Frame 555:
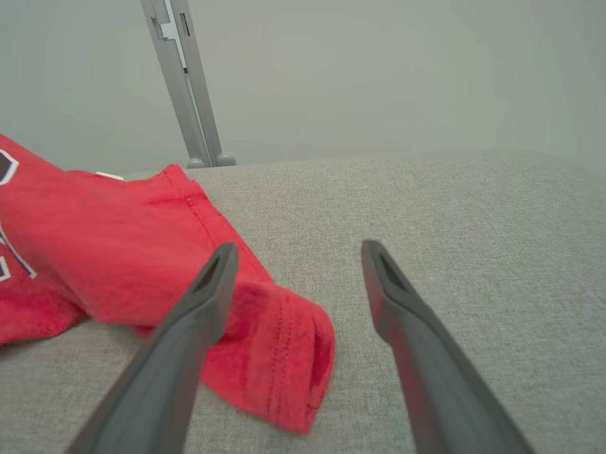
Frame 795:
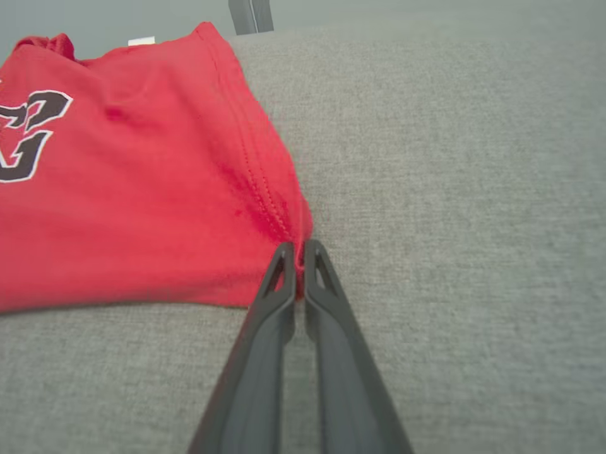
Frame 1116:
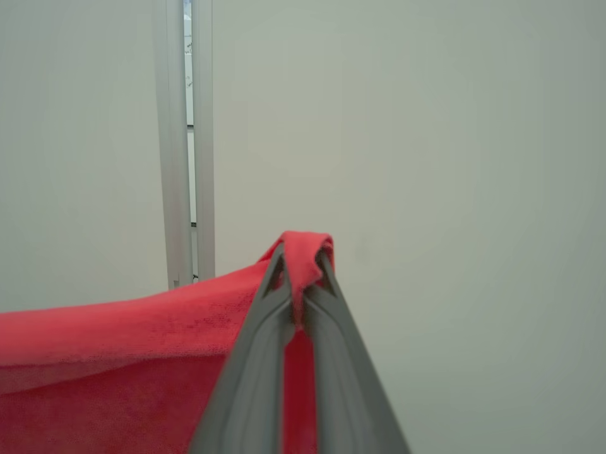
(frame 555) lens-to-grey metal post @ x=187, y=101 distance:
603 mm.
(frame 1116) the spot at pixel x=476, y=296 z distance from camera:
510 mm.
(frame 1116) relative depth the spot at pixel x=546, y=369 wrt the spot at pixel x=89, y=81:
71 mm.
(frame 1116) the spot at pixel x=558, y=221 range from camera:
482 mm.
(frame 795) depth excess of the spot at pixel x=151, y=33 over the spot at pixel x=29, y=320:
469 mm.
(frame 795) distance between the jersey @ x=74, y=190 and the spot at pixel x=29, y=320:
65 mm.
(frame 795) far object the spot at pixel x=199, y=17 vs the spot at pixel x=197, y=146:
The spot at pixel x=199, y=17.
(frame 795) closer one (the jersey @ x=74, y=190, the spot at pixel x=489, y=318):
The spot at pixel x=489, y=318.
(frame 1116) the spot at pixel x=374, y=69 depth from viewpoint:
449 mm.
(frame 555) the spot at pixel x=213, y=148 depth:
670 mm.
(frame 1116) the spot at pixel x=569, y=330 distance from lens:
517 mm.
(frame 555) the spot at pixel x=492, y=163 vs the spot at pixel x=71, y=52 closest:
The spot at pixel x=492, y=163.
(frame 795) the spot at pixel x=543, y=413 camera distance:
84 mm.
